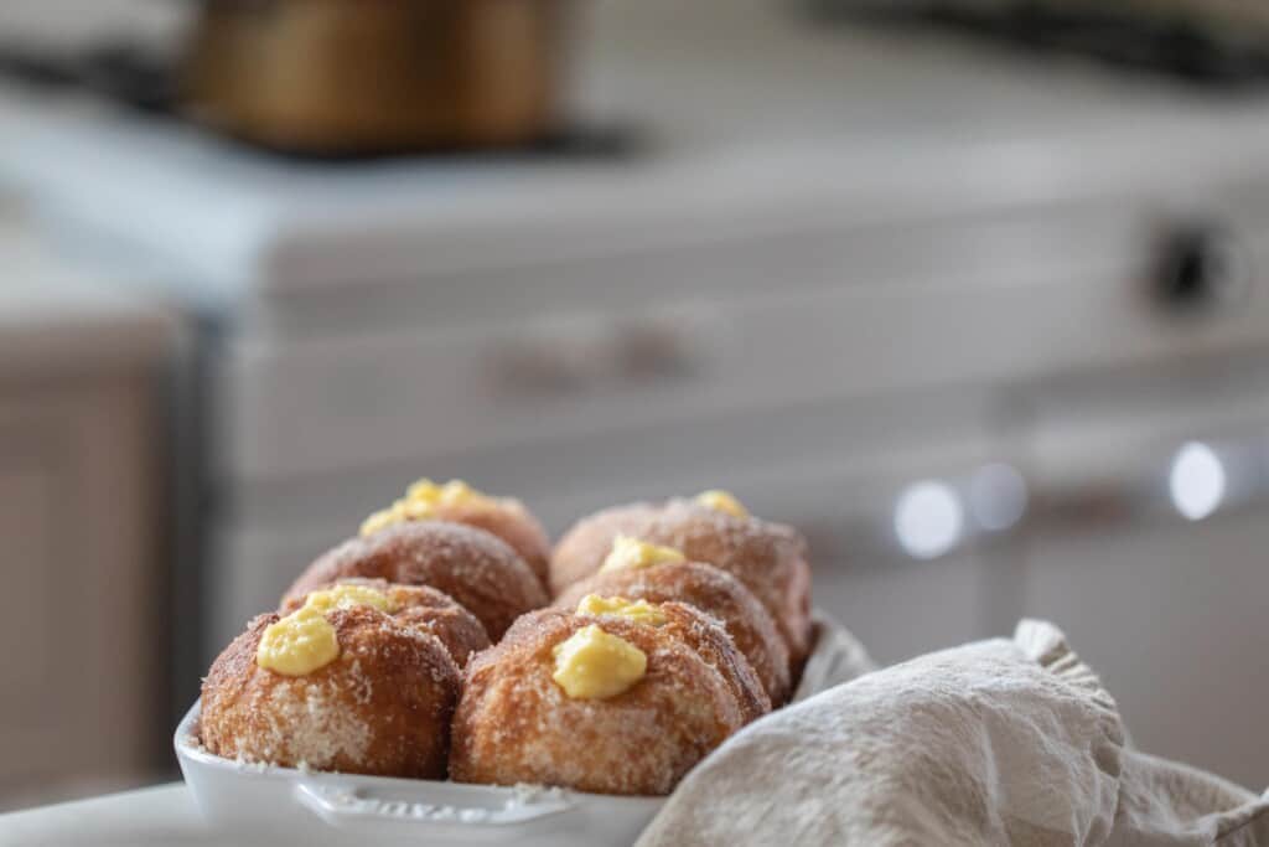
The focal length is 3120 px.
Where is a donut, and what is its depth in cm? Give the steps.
Pixel: (589, 706)
Edges: (457, 711), (739, 703)
Apparent size = √((739 − 457)² + (711 − 703)²) = 282 px
Real size ≈ 6.8 cm
Distance from the camera = focal length × real size / apparent size = 3120 × 6.8 / 282 = 75.2 cm
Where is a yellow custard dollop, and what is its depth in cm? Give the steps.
Pixel: (428, 505)
Edges: (362, 522), (501, 500)
Apparent size = √((501 − 362)² + (522 − 500)²) = 141 px
Real size ≈ 4.0 cm
Distance from the camera = focal length × real size / apparent size = 3120 × 4.0 / 141 = 88.5 cm
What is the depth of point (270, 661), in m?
0.760
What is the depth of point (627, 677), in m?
0.748
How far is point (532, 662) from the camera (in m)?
0.753
